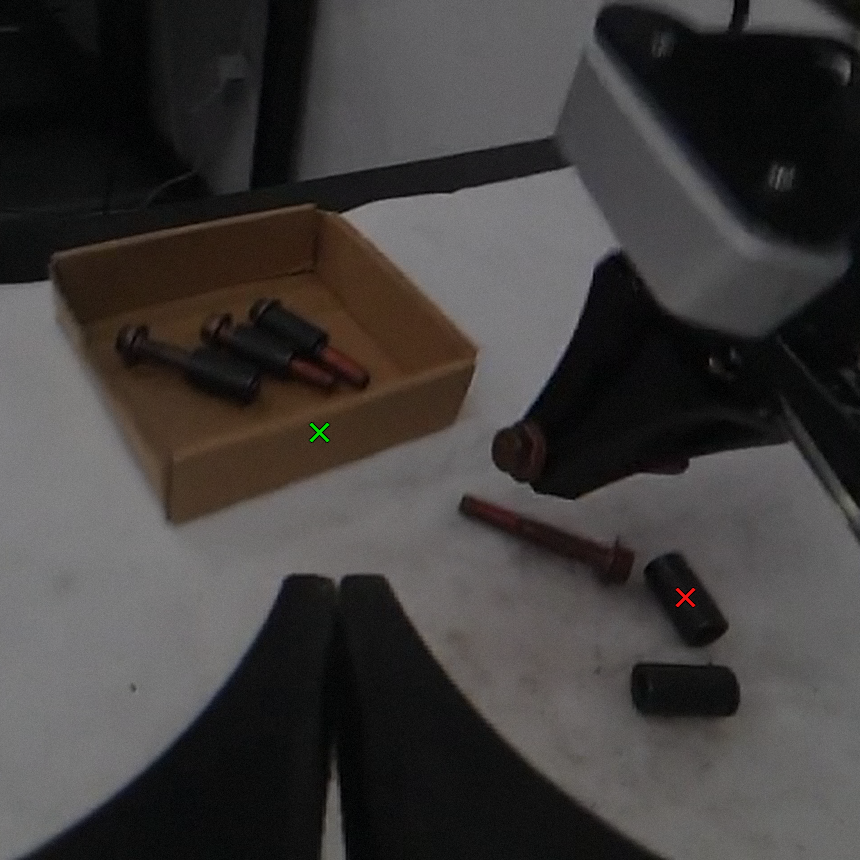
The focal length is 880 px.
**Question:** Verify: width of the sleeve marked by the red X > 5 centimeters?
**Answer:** no

